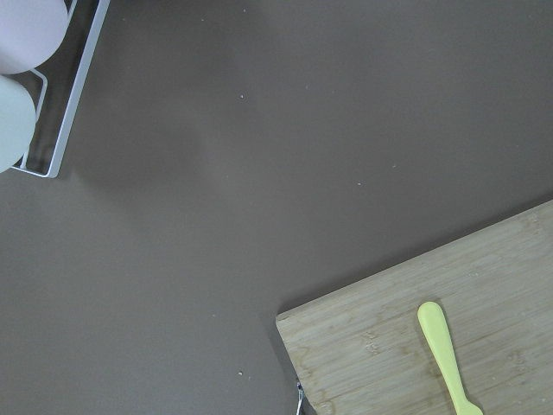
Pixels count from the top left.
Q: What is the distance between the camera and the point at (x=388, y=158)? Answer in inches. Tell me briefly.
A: The point at (x=388, y=158) has a depth from the camera of 14.4 in.
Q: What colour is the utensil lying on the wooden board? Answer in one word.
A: Yellow
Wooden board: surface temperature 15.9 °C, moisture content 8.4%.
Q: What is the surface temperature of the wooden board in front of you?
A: 15.9 °C
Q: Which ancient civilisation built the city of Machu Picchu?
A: Machu Picchu was built by the Inca civilisation in the 15th century.
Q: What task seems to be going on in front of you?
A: You seem to be working with kitchen items on a countertop, perhaps to pick up or move a utensil.
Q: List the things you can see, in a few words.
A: Wooden board, yellow-green utensil, rack with pale rounded items, grey surface
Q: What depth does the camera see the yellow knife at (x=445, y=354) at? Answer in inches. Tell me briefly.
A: From the viewpoint of this photo, the yellow knife at (x=445, y=354) is 13.6 in away.
